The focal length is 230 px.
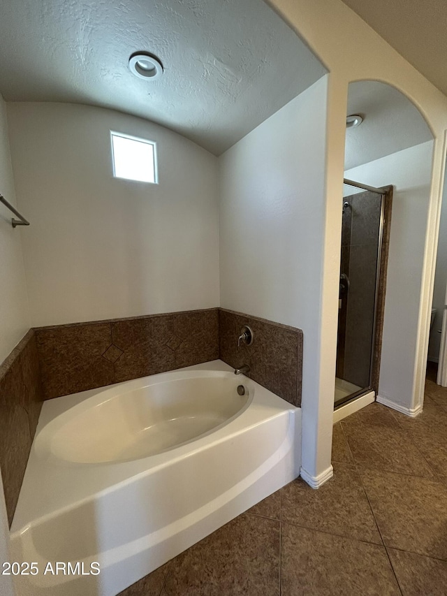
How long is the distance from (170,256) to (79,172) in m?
0.78

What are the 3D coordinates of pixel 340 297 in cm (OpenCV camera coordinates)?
(109, -1, 218)

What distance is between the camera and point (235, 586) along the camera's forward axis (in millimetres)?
909

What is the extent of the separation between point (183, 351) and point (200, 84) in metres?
1.77

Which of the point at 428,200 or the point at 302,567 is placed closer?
the point at 302,567

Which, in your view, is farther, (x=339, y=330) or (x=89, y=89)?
(x=339, y=330)

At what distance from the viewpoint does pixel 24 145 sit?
4.43 feet

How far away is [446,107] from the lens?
5.44ft

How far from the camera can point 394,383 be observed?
201 centimetres

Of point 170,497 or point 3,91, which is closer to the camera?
point 170,497

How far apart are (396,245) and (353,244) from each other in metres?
0.33

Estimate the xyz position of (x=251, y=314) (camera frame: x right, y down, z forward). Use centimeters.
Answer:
(20, 12, 172)

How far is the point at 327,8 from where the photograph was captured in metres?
1.05

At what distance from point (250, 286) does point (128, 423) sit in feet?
4.24

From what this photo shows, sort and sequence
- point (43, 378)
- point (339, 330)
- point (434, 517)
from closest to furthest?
point (434, 517)
point (43, 378)
point (339, 330)

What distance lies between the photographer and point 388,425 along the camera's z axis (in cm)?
182

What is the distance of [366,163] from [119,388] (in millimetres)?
2791

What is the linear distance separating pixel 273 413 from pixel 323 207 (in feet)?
3.71

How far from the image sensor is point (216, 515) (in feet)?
3.60

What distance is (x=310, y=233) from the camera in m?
1.23

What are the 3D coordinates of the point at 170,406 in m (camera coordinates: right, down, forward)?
(-0.41, 0.84, 1.81)

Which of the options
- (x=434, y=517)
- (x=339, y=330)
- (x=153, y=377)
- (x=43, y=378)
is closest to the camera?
(x=434, y=517)

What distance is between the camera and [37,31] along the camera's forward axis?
968mm
